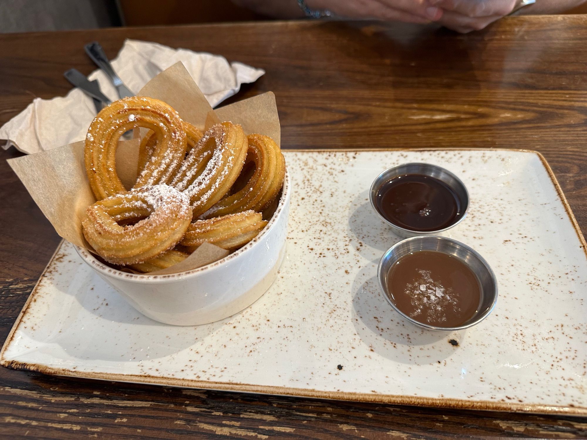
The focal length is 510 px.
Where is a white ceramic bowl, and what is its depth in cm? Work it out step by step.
Position in the image: (206, 279)
Opposite edges: (131, 302), (284, 253)
Size in the image = sqrt((284 - 131)^2 + (302 - 253)^2) = 161 px
Physical size: about 8.9 cm
Depth = focal length * physical size / size in the image = 510 * 8.9 / 161 = 28.2 cm
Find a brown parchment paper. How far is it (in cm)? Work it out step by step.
Position in the image: (68, 165)
Opposite edges: (35, 202), (273, 94)
Size in the image = sqrt((273 - 35)^2 + (202 - 94)^2) = 261 px
Physical size: about 15.4 cm
Depth = focal length * physical size / size in the image = 510 * 15.4 / 261 = 30.1 cm
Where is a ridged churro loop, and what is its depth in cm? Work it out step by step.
Position in the image: (141, 231)
Opposite edges: (86, 238), (190, 208)
Size in the image = sqrt((190 - 86)^2 + (238 - 208)^2) = 108 px
Physical size: about 5.7 cm
Depth = focal length * physical size / size in the image = 510 * 5.7 / 108 = 26.9 cm
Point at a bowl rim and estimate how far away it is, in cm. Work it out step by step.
Position in the image: (193, 271)
Opposite edges: (109, 277), (281, 215)
Size in the image = sqrt((281 - 109)^2 + (277 - 215)^2) = 183 px
Physical size: about 9.7 cm
Depth = focal length * physical size / size in the image = 510 * 9.7 / 183 = 27.0 cm
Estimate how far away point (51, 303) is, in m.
0.321
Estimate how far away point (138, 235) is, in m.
0.265
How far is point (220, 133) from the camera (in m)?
0.303
